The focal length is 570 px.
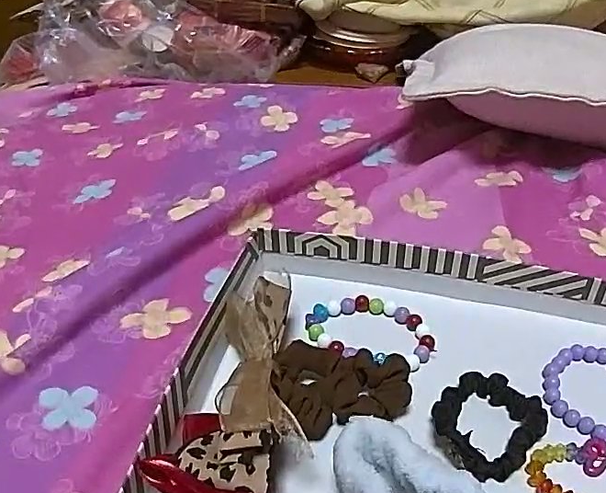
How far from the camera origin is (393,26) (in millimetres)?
801

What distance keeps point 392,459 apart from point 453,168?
0.333 m

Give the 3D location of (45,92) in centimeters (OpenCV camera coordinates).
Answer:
(-36.4, -23.7, 73.5)

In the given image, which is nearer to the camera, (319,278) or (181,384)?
(181,384)

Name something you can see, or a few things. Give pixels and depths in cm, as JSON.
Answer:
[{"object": "white scrunchie", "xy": [411, 484], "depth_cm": 21.3}]

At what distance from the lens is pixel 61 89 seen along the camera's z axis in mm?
733

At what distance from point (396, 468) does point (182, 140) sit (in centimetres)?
44.5

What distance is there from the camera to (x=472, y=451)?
0.826ft

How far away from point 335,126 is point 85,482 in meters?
0.431

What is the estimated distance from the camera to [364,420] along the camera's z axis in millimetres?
239

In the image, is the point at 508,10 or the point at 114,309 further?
the point at 508,10

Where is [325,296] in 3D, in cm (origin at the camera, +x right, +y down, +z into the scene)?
(1.5, 3.3, 36.7)

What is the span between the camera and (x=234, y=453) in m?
0.233

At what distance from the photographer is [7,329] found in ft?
1.111

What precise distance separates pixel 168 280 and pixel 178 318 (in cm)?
3.9

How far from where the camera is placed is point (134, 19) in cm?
85.7

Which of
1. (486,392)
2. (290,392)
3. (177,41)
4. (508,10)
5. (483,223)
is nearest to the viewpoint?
(290,392)

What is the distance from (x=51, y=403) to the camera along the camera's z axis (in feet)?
1.009
